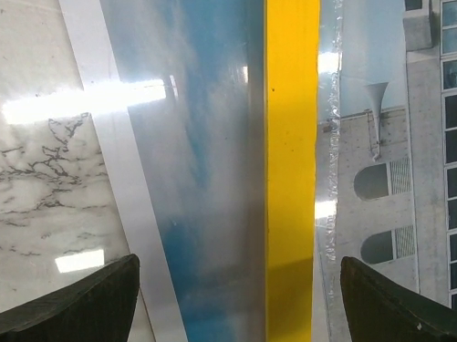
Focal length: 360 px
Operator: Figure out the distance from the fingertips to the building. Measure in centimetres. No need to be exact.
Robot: 11 centimeters
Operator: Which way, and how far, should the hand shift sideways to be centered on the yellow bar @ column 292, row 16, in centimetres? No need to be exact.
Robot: right by 2 centimeters
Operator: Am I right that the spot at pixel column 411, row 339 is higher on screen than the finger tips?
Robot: no
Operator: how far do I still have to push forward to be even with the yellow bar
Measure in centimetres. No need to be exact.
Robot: 6 centimeters
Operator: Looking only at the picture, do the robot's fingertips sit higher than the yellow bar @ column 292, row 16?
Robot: no
